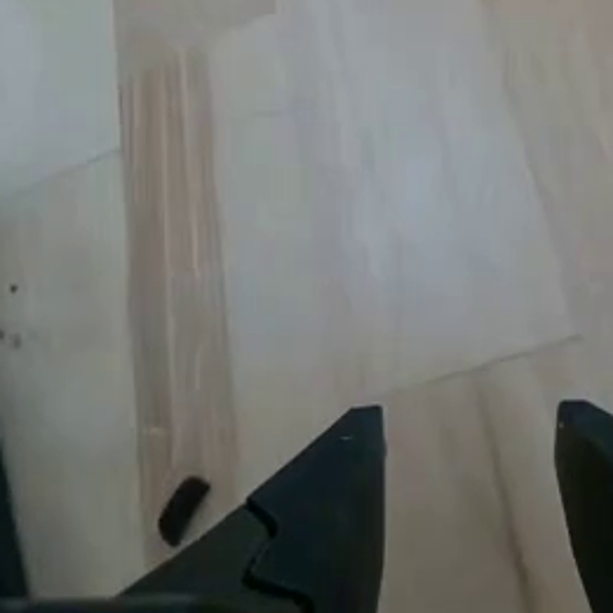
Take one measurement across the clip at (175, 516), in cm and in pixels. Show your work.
True size ≈ 1.3 cm
Edge pixels: (163, 539), (198, 478)
Size in pixels = √((198 − 163)² + (539 − 478)²) = 70 px
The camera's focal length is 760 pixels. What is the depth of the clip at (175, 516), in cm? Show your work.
Distance = focal length × true size / size in pixels = 760 × 1.3 / 70 = 14.1 cm
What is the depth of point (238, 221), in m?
0.167
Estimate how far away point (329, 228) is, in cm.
15.8
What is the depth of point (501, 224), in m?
0.146
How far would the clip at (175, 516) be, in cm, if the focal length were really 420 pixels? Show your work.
Distance = focal length × true size / size in pixels = 420 × 1.3 / 70 = 7.8 cm
